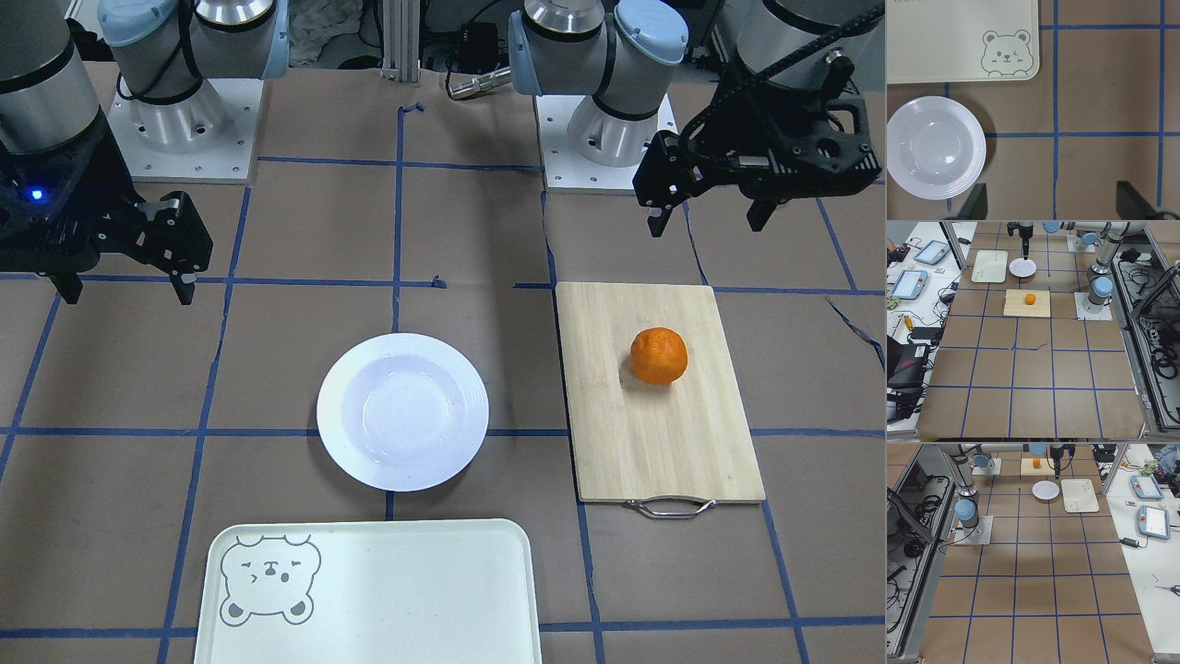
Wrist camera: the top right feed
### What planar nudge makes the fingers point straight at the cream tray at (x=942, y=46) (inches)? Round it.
left 9 inches, then up 7 inches

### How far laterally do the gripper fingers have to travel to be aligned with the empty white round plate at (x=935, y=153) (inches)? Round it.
left 9 inches

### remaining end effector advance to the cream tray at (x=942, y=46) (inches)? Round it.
13 inches

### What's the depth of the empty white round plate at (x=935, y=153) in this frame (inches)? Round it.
19 inches

